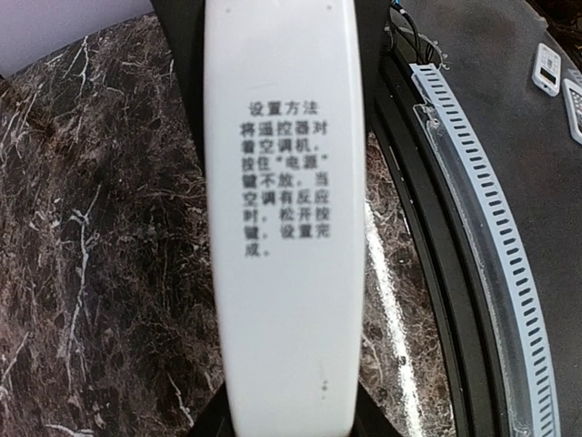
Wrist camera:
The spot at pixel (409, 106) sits 0.328 m from the camera.
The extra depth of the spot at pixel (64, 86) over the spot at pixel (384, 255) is 0.116 m.
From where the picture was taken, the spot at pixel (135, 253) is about 0.283 m away.
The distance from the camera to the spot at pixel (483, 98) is 0.329 m.
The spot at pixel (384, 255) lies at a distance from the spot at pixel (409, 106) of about 0.183 m.
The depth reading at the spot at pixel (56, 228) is 0.298 m.
